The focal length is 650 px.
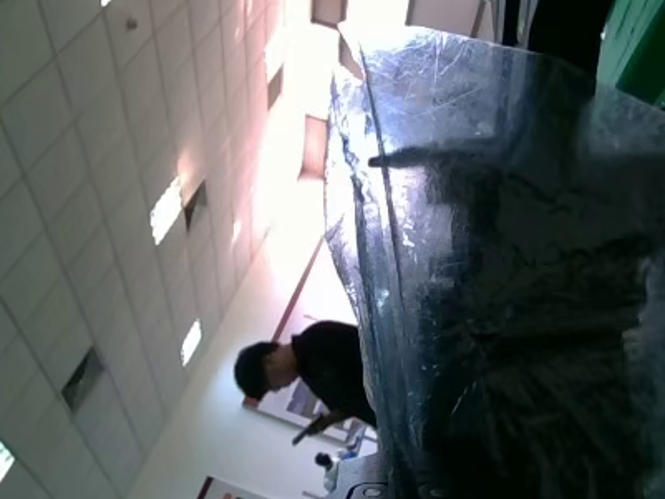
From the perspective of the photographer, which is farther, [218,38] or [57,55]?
[218,38]

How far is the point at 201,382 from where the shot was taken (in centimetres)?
845.4

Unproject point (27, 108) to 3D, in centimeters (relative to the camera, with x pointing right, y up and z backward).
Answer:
(-192.5, 89.6, -416.7)

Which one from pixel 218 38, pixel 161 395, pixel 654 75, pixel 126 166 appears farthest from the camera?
pixel 161 395

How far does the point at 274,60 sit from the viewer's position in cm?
781.3

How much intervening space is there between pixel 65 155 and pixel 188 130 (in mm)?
1794

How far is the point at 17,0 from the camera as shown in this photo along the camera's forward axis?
375.3 centimetres

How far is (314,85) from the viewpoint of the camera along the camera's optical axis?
29.252ft

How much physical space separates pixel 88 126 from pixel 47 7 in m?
1.019

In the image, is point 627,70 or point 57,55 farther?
point 57,55

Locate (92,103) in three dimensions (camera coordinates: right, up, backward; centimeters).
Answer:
(-174.5, 106.7, -477.9)

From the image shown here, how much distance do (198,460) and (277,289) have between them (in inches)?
92.76

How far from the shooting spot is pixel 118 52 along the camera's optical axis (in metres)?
4.869

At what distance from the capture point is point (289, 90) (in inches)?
342.62

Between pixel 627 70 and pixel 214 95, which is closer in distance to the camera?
pixel 627 70

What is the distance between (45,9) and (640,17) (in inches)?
141.91

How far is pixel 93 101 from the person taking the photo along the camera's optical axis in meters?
4.800

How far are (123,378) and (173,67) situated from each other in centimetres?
321.5

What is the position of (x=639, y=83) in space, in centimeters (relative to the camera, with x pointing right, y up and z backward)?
(81.3, 43.9, -164.8)

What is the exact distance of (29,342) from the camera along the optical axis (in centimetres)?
509.9

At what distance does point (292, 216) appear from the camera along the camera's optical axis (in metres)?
9.526

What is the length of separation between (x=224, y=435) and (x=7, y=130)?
5063 millimetres

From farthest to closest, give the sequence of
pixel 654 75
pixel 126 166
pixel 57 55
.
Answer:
pixel 126 166 > pixel 57 55 > pixel 654 75
